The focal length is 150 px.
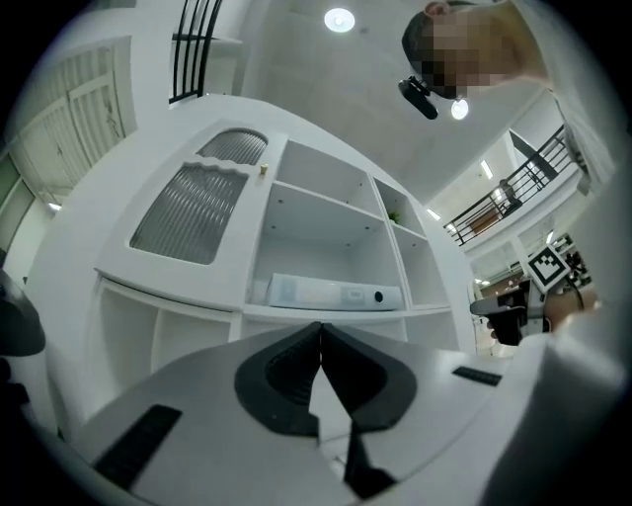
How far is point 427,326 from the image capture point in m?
0.523

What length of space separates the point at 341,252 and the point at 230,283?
20.09 inches

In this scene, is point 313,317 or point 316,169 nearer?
point 313,317

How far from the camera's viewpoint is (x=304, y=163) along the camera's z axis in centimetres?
60.1

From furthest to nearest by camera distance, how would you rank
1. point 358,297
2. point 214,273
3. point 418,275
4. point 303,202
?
point 418,275
point 303,202
point 358,297
point 214,273

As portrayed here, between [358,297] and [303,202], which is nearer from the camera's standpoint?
[358,297]

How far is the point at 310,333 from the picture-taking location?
0.087 m

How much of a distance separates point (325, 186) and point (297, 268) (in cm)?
43.7

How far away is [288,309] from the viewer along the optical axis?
0.236m

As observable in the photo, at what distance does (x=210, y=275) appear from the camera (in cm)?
19.6

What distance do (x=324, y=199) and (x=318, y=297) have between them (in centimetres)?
27.8

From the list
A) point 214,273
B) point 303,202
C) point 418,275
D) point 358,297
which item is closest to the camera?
point 214,273

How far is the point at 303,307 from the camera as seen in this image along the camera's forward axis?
0.249 meters

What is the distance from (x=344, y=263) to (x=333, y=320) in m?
0.394

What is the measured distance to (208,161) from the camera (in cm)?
28.8

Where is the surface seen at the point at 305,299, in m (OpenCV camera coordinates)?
(-0.020, 0.085, 0.255)

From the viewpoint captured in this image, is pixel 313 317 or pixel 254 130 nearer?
pixel 313 317

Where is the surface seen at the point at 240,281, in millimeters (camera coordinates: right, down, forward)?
(-118, 45, 212)

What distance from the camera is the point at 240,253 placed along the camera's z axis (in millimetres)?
232

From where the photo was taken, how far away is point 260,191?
0.311 m

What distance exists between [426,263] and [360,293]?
48.1 centimetres

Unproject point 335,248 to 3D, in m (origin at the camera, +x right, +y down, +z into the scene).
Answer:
(0.079, -0.014, 0.644)

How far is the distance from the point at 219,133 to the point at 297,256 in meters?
0.518
